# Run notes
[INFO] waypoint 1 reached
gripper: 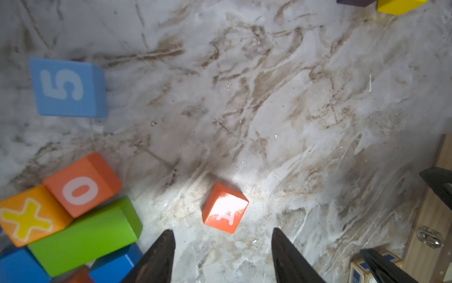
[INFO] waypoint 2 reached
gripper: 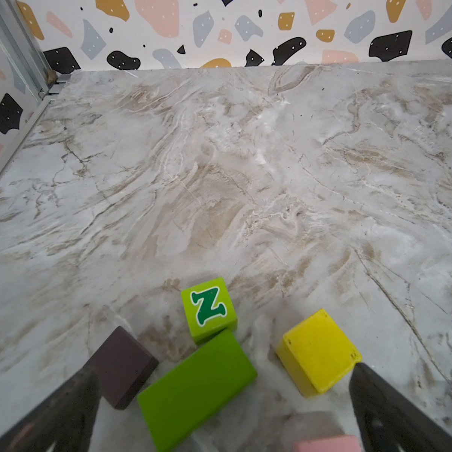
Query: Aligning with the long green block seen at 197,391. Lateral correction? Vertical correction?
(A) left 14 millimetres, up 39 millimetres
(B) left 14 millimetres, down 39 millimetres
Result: (B) left 14 millimetres, down 39 millimetres
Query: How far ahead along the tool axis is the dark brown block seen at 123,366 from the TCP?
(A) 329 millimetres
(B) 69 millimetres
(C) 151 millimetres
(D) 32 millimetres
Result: (D) 32 millimetres
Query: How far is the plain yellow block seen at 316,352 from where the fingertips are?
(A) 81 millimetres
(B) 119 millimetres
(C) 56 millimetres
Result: (C) 56 millimetres
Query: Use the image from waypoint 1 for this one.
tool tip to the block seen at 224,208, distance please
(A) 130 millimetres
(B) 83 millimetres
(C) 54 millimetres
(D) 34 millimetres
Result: (D) 34 millimetres
